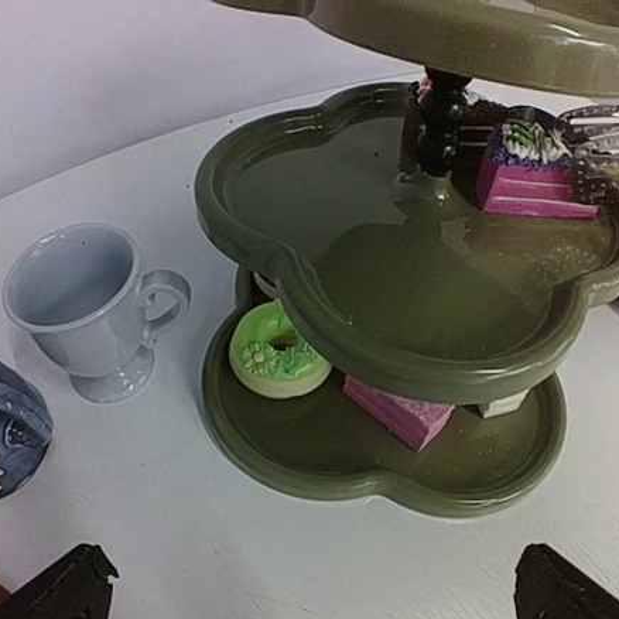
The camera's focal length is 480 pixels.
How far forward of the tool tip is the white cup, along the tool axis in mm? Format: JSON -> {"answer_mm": 215}
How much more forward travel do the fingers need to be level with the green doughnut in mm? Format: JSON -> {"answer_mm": 201}
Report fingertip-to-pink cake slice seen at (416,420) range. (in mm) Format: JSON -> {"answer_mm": 192}
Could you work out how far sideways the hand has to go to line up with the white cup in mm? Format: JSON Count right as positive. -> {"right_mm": -159}
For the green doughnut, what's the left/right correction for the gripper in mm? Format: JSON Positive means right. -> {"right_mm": -28}
